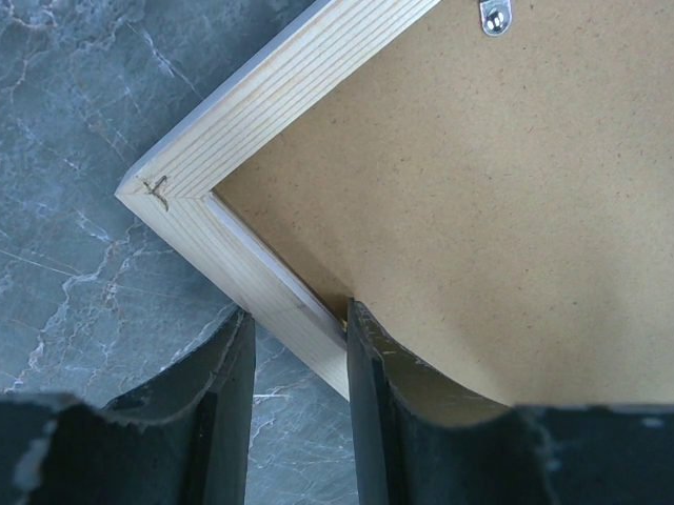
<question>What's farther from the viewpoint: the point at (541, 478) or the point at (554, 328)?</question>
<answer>That's the point at (554, 328).</answer>
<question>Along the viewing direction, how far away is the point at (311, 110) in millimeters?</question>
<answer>123 mm, roughly.</answer>
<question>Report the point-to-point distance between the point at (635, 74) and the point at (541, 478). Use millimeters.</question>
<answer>That's roughly 140 mm.</answer>
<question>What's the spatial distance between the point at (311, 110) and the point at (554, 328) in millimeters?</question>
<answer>Straight line: 122 mm.</answer>
